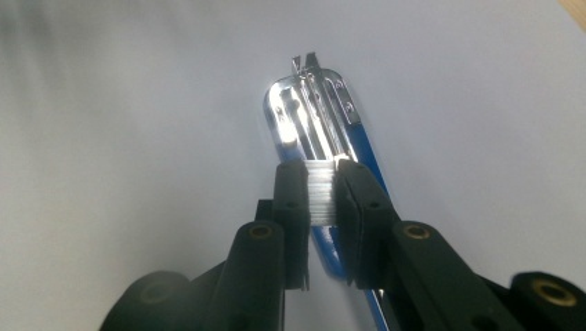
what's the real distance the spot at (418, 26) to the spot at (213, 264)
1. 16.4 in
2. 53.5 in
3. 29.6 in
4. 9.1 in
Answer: 4.
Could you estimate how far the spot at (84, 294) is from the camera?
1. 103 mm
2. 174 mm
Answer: 2.
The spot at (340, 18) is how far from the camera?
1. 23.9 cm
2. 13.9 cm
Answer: 1.
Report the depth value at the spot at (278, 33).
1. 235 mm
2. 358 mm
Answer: 1.
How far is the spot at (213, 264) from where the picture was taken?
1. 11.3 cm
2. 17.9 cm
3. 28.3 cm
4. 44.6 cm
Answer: 2.
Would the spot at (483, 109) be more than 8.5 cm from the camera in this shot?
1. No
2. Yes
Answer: 2.
